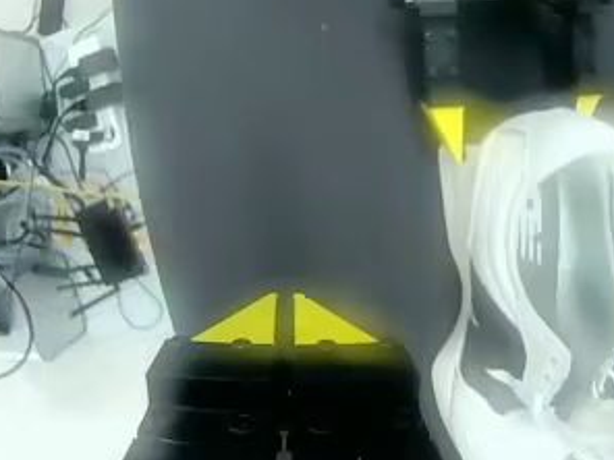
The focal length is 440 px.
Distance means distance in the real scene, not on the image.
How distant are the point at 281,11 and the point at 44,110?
903mm

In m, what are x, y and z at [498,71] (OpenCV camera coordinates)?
(0.128, -0.099, 0.255)

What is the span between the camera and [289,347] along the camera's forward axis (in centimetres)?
9.8

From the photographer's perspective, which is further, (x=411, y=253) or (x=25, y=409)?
(x=25, y=409)

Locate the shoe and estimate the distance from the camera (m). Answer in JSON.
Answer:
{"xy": [536, 280], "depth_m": 0.247}

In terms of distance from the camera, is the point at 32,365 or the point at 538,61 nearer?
the point at 538,61

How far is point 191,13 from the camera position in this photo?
0.26m

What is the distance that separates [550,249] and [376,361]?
200mm

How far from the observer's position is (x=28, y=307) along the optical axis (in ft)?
2.61

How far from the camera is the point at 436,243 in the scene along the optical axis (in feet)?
0.92

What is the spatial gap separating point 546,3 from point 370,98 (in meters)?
0.13

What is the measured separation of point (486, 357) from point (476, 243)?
0.248ft

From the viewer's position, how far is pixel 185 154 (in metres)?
0.28

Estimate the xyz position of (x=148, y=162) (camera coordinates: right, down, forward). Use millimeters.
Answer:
(-108, -43, 282)

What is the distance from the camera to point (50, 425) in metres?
1.26

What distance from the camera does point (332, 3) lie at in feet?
0.83

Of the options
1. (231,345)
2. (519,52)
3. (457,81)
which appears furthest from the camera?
(519,52)

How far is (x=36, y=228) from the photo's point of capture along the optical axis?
0.95 meters
